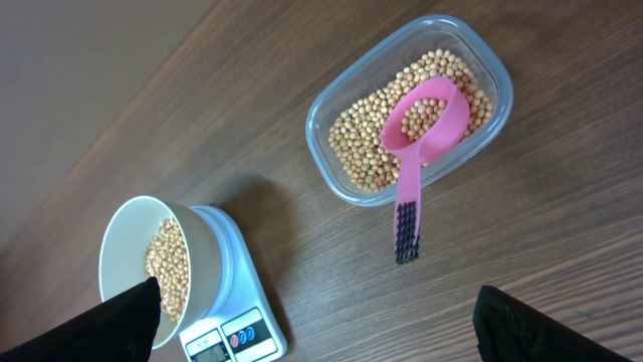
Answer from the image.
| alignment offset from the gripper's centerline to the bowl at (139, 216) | left: 23 cm and down: 14 cm |
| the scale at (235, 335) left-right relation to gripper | left |
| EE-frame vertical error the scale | down: 26 cm |
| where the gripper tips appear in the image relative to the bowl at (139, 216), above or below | below |
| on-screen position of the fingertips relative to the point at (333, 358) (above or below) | above |
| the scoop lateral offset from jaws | right: 7 cm |
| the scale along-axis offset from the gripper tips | 21 cm |
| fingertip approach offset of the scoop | 16 cm |
